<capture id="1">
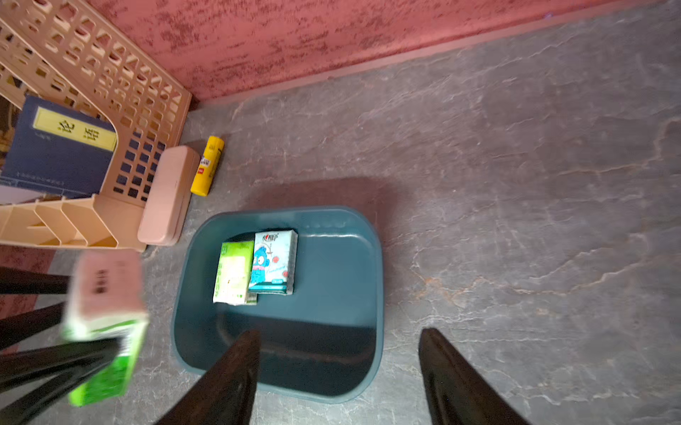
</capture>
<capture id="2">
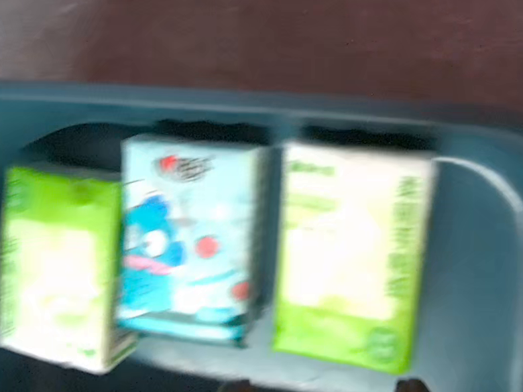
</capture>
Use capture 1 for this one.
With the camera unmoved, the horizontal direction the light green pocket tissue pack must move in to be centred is right.
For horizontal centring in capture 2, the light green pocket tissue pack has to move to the left.
